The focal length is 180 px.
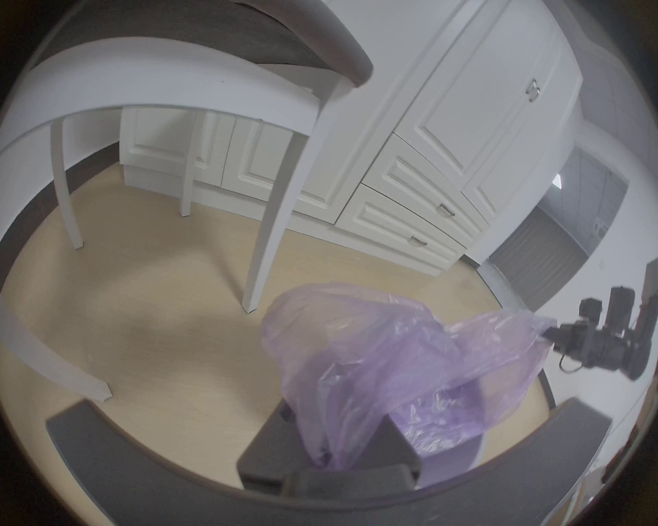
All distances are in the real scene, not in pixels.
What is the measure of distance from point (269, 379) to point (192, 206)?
55.8 cm

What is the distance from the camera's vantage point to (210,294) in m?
0.336

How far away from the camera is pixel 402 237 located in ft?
2.385

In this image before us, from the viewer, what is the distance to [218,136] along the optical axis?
1.196ft

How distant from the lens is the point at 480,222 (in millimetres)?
714

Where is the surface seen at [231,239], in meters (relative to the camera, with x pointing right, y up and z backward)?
(-0.282, 0.072, -0.475)

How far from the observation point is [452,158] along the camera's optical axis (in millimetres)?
485

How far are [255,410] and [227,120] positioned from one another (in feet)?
2.110

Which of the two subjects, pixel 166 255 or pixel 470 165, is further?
pixel 470 165

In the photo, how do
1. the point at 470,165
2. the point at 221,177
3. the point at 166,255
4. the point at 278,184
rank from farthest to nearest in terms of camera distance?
the point at 470,165
the point at 221,177
the point at 166,255
the point at 278,184

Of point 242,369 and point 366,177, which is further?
point 366,177

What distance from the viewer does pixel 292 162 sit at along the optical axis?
0.564ft

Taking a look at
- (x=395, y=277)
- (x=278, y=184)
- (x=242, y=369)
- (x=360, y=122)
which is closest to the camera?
(x=278, y=184)

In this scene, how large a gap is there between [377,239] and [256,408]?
67.5cm

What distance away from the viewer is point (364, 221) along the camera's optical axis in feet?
2.119

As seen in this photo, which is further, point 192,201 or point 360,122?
point 192,201

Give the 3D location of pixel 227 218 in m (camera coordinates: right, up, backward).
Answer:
(-0.329, 0.146, -0.521)

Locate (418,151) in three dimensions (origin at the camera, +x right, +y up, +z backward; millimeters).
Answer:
(284, 356, -465)

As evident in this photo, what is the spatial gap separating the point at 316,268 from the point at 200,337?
14.73 inches

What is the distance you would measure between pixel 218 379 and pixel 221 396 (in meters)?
0.030

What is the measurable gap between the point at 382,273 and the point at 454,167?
0.505 metres

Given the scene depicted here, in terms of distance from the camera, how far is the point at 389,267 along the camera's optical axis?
0.804m

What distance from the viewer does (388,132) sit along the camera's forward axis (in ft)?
1.384
